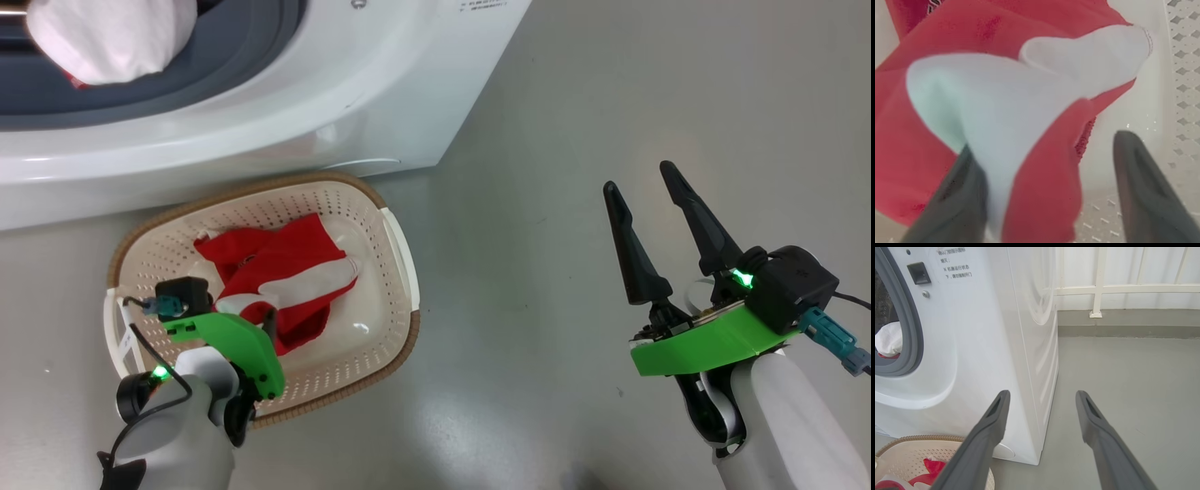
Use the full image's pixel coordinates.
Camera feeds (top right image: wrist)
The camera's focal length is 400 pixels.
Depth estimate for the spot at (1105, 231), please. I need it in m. 0.230 m
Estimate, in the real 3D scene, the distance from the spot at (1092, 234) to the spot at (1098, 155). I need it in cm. 5.4 cm
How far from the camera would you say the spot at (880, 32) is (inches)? 9.7 in
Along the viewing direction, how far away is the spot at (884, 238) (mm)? 243 mm
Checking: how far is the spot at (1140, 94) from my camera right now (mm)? 252 mm
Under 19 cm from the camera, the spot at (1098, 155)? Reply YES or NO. NO
